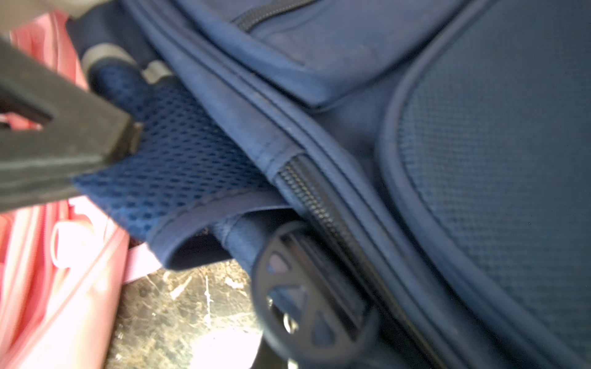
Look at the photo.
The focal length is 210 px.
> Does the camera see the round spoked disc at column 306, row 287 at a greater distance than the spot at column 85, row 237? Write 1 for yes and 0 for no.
0
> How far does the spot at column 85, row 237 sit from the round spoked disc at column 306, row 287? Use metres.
0.203m
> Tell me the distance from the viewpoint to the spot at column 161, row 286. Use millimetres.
174mm
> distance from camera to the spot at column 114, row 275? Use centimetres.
17.0cm
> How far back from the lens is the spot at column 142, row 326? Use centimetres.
17.1cm
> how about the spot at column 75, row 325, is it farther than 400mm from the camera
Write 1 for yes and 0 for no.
0
